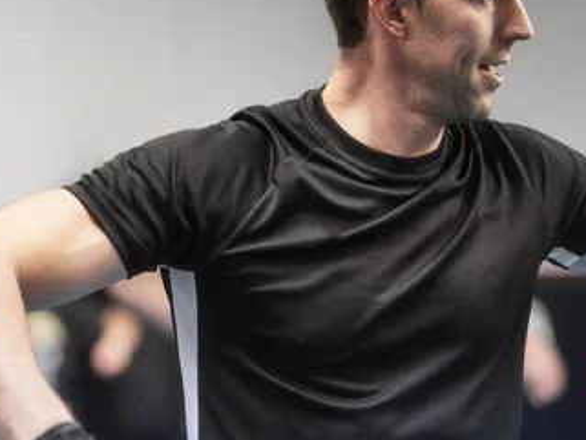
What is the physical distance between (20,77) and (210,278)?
288 inches

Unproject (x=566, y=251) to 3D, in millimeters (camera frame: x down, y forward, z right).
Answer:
(28, 2599, 249)

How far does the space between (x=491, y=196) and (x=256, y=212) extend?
254 mm

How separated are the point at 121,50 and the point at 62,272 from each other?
25.2 feet

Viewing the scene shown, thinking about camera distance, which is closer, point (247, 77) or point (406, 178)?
point (406, 178)

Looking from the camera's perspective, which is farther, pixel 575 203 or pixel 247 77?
pixel 247 77

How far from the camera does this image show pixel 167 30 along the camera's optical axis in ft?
32.6

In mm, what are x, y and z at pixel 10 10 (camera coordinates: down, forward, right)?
(-704, 9612, -948)

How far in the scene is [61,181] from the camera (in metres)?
9.74

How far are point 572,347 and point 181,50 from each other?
177 centimetres

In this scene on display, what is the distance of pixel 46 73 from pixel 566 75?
2.26 metres

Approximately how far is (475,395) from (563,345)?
6.96 m

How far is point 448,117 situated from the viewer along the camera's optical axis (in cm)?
241

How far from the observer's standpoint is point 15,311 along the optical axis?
2030 mm

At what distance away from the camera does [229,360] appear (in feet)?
7.71

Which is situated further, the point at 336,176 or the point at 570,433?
the point at 570,433

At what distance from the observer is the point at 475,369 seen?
7.80ft

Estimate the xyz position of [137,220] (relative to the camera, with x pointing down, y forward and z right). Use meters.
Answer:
(0.00, 2.19, -0.12)

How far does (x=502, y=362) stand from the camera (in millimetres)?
2434

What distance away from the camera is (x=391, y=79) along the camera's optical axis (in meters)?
2.45

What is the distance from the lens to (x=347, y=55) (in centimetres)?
253
